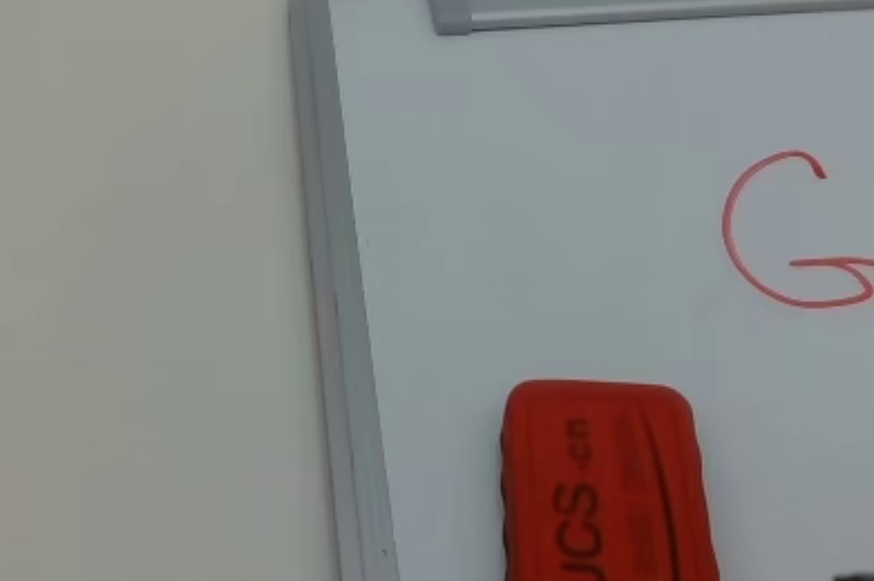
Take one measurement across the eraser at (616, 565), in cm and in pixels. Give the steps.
Real size: about 5.7 cm
Opposite edges: (507, 570), (714, 561)
Size in pixels = sqrt((714 - 507)^2 + (570 - 561)^2) = 207 px
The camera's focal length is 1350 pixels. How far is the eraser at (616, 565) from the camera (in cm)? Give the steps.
Depth = focal length * real size / size in pixels = 1350 * 5.7 / 207 = 37.2 cm
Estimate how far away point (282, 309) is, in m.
0.470
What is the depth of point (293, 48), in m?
0.559
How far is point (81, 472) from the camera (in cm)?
42.4
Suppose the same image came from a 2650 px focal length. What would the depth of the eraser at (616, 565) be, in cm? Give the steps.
Depth = focal length * real size / size in pixels = 2650 * 5.7 / 207 = 73.0 cm
